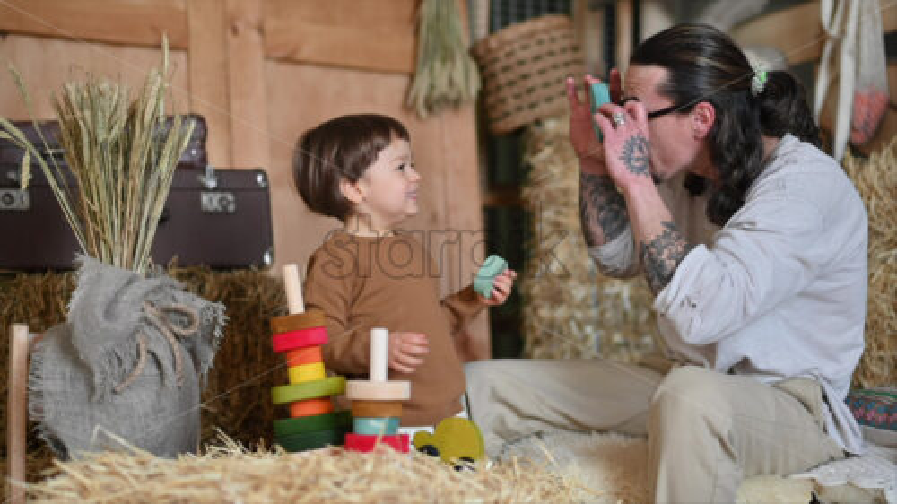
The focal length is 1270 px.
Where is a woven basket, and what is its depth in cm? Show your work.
Pixel: (528, 70)
Opposite edges: (490, 130), (564, 17)
Size in the image = sqrt((564 - 490)**2 + (130 - 17)**2) = 135 px
Physical size ~ 31.8 cm
Distance from the camera = focal length * physical size / size in the image = 1270 * 31.8 / 135 = 299.2 cm
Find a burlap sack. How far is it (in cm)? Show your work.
Pixel: (124, 364)
Opposite edges: (56, 451), (183, 291)
Size in the image = sqrt((183 - 56)**2 + (451 - 291)**2) = 204 px
Physical size ~ 28.9 cm
Distance from the camera = focal length * physical size / size in the image = 1270 * 28.9 / 204 = 179.9 cm
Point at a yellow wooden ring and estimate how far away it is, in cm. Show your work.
Pixel: (309, 390)
Opposite edges: (271, 397), (345, 384)
Size in the image = sqrt((345 - 271)**2 + (397 - 384)**2) = 75 px
Physical size ~ 10.5 cm
Distance from the camera = focal length * physical size / size in the image = 1270 * 10.5 / 75 = 177.8 cm
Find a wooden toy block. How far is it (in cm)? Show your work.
Pixel: (313, 424)
Opposite edges: (275, 427), (350, 418)
Size in the image = sqrt((350 - 275)**2 + (427 - 418)**2) = 76 px
Physical size ~ 10.7 cm
Distance from the camera = focal length * physical size / size in the image = 1270 * 10.7 / 76 = 178.8 cm
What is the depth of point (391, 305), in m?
1.972
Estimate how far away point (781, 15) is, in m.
2.784
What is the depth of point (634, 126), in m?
1.984
